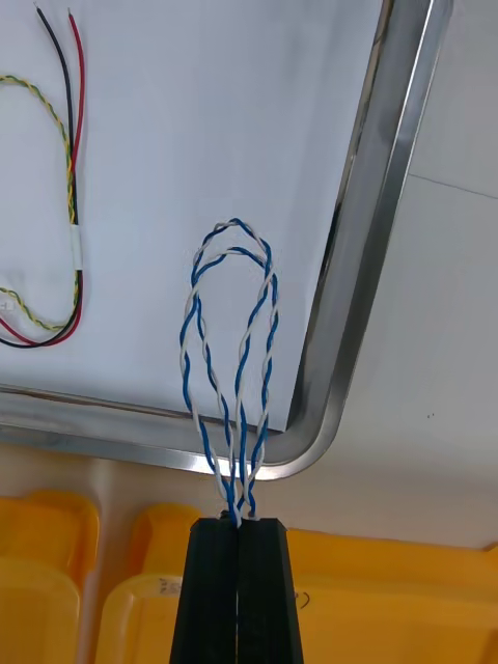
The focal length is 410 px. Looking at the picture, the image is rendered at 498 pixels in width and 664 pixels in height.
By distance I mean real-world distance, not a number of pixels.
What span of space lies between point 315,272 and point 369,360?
0.219 feet

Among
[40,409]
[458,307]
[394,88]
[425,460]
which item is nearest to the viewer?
[394,88]

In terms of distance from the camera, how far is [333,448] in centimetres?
26.6

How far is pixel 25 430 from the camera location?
0.699 feet

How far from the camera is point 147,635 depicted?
0.28 m

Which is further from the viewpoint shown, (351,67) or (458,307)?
(458,307)

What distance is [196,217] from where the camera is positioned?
0.23m

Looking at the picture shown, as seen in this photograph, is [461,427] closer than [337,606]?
No

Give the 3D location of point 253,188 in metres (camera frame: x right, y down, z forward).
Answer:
(0.007, -0.079, 0.224)

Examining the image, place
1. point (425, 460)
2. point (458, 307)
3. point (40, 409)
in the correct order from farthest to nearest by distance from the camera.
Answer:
point (425, 460), point (458, 307), point (40, 409)

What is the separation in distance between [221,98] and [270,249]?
8.3 cm

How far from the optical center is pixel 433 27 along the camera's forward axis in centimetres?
18.7

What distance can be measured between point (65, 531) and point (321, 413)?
0.16 meters

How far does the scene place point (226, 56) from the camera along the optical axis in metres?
0.21

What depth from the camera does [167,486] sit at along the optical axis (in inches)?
10.32

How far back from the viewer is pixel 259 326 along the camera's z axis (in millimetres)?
241

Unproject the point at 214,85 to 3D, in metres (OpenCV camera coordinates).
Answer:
(-0.014, -0.128, 0.212)

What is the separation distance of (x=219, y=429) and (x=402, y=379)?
12.0 cm

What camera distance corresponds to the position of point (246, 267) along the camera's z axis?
233 mm

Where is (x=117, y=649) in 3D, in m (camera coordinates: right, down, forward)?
(-0.063, 0.163, 0.207)

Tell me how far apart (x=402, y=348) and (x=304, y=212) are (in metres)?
0.10

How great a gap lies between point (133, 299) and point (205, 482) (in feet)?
0.41

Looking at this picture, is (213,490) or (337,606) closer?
(337,606)
